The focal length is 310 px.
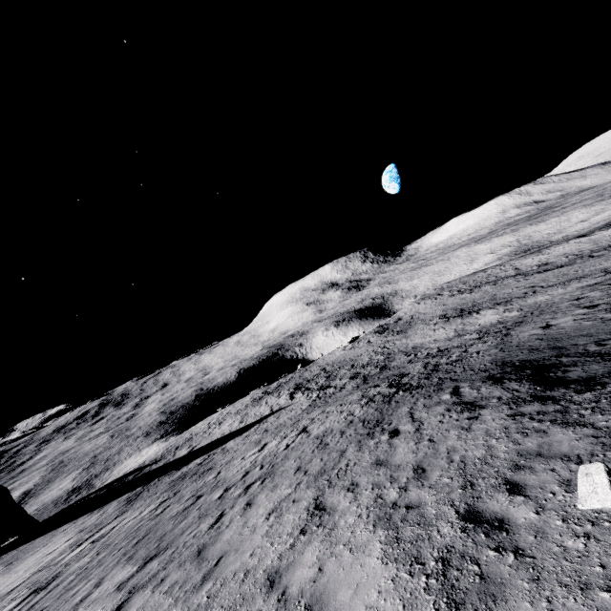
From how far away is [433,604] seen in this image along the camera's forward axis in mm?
3980

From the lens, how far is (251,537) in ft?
27.2

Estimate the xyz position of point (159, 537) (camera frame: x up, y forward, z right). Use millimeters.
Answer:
(-9005, 11883, -5663)

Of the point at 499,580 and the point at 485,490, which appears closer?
the point at 499,580

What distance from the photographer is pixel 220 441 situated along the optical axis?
32062mm

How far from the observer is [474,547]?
4.60 meters

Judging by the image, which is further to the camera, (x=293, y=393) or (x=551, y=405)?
(x=293, y=393)

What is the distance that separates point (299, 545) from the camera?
6.85 metres

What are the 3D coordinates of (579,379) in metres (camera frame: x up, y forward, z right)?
(-2.11, 8.70, 7.79)

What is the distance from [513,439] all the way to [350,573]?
4.67 m

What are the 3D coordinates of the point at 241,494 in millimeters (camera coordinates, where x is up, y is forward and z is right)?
(-7594, 12305, -2596)

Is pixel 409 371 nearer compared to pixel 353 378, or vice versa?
pixel 409 371

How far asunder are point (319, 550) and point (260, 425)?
25.6 metres

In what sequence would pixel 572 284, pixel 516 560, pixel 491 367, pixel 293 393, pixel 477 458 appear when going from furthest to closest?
pixel 293 393
pixel 572 284
pixel 491 367
pixel 477 458
pixel 516 560

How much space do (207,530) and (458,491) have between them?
853 cm

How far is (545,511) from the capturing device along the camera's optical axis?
184 inches

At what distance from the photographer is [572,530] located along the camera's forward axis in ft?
13.6

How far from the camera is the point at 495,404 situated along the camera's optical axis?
952 cm

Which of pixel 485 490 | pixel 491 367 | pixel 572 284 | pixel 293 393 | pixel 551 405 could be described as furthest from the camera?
pixel 293 393

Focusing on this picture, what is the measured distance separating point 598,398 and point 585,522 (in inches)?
171

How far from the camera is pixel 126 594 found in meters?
8.58

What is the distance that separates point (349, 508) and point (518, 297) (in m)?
34.9

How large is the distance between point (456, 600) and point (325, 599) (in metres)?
2.19
